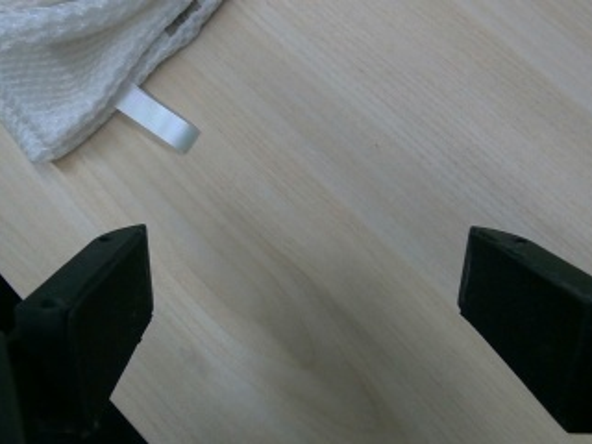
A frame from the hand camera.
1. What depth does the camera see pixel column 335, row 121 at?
Around 148 millimetres
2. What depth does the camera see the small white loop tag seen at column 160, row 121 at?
Around 148 millimetres
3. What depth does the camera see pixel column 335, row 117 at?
Around 148 millimetres
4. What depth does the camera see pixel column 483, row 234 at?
Around 94 millimetres
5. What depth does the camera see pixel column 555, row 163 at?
Around 144 millimetres
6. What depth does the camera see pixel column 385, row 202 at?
Around 145 millimetres
